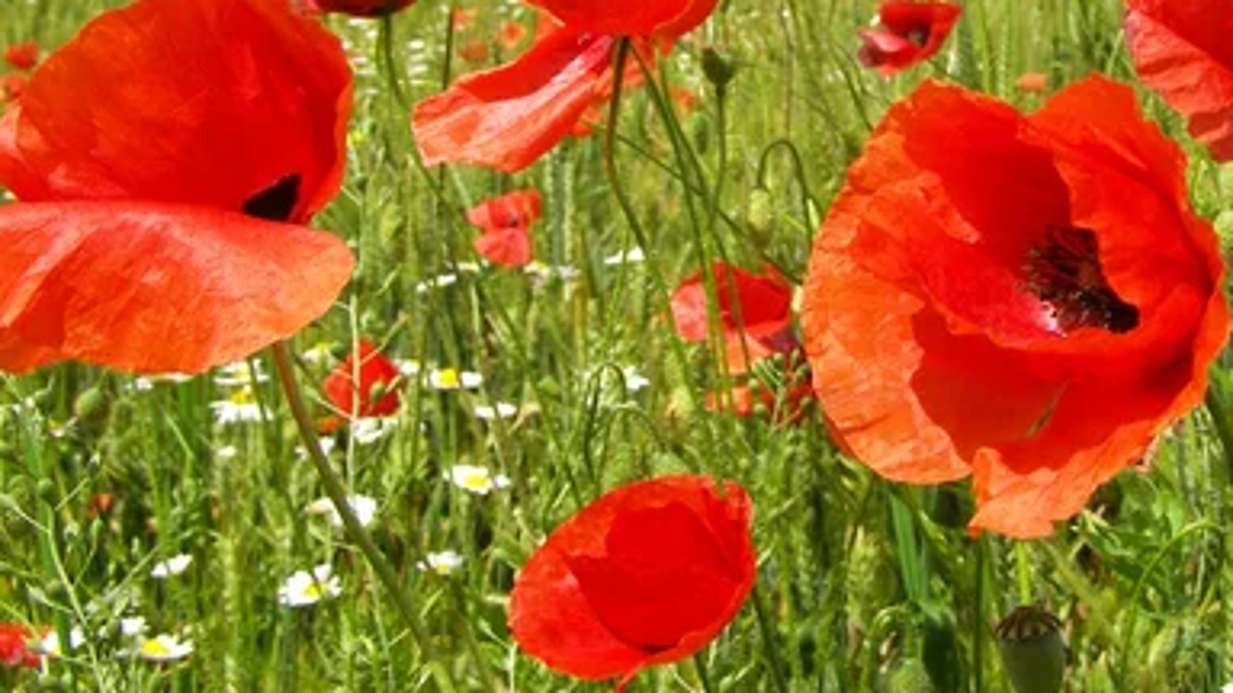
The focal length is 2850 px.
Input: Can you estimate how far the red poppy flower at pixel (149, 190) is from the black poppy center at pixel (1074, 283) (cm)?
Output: 12.8
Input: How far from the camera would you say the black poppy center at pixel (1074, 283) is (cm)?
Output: 39.4
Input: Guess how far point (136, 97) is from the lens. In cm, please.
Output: 38.9
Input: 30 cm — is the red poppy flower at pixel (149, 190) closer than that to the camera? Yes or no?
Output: no
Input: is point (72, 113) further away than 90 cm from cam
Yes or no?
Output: no
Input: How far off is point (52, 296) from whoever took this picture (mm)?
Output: 372
